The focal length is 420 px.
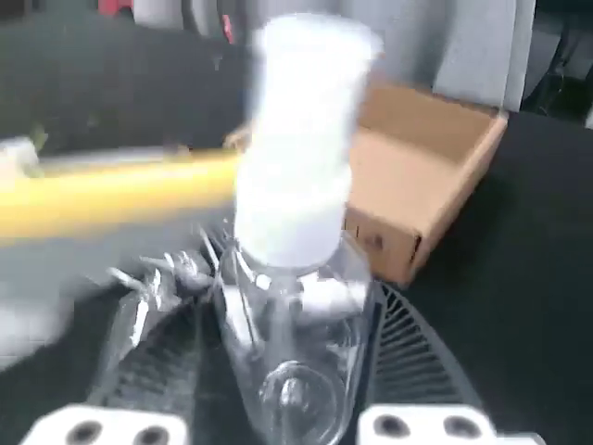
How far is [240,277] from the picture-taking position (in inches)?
4.00

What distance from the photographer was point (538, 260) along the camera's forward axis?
0.27 meters

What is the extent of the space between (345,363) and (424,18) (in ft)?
1.55

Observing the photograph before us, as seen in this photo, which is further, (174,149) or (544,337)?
(174,149)

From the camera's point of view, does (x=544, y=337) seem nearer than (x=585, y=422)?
No

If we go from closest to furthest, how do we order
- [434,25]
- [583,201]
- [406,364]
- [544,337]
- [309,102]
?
[309,102]
[406,364]
[544,337]
[583,201]
[434,25]

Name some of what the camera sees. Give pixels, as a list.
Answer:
- clear bottle (295, 362)

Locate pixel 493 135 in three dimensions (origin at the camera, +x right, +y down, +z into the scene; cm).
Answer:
(14.0, -5.6, 29.3)

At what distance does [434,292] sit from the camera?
10.16 inches

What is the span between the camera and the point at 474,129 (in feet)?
1.07

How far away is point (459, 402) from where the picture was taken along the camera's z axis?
0.266 feet

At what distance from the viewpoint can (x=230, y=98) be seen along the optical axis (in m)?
0.40

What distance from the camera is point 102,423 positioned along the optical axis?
7.5cm

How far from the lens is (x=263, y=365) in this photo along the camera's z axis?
0.11 meters

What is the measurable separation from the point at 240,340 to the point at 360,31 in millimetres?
490

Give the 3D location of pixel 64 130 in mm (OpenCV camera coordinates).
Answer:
(-204, -78, 381)

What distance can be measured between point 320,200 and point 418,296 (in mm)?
195

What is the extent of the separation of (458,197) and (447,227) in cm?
2.9
